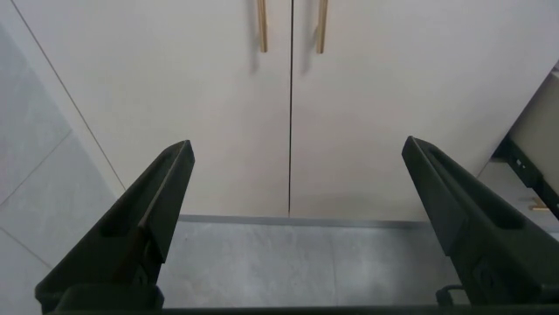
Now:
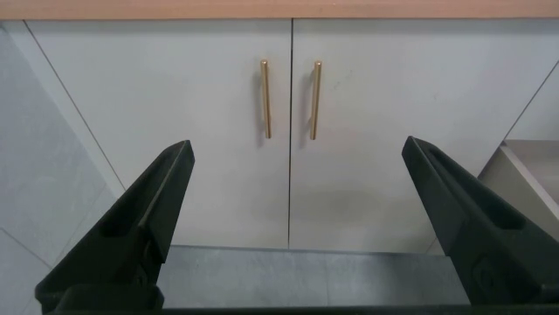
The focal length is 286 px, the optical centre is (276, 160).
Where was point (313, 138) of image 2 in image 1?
[320, 53]
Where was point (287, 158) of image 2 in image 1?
[287, 90]
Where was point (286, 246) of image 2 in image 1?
[287, 214]
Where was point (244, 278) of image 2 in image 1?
[238, 254]
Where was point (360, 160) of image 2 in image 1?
[375, 92]
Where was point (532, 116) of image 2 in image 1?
out of view
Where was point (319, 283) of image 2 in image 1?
[324, 259]
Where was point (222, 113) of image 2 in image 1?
[205, 21]
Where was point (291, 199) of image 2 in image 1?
[292, 150]
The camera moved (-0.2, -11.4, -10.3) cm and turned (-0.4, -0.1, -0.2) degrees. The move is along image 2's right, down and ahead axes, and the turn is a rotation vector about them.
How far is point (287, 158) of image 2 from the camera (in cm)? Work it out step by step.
Match in image 1: (287, 90)
Lens distortion: small
Corrected for the turn = (287, 90) rotated by (0.4, 0.1, 0.2) degrees = (288, 88)
Shift in y = 88 - 158 = -70 px
Pixels from centre = 88 - 160 = -72 px
Depth = (focal length * move down - pixels from centre * move ahead) / shift = (286 * (-11.4) - (-72) * (-10.3)) / (-70) = (-3260.4 - 741.6) / (-70) = -4002 / (-70) = 57.2 cm
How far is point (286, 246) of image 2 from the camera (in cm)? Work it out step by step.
Match in image 1: (287, 214)
Lens distortion: small
Corrected for the turn = (287, 214) rotated by (0.4, 0.1, 0.2) degrees = (287, 212)
Shift in y = 212 - 246 = -34 px
Pixels from centre = 212 - 160 = 52 px
Depth = (focal length * move down - pixels from centre * move ahead) / shift = (286 * (-11.4) - 52 * (-10.3)) / (-34) = (-3260.4 - (-535.6)) / (-34) = -2724.8 / (-34) = 80.1 cm
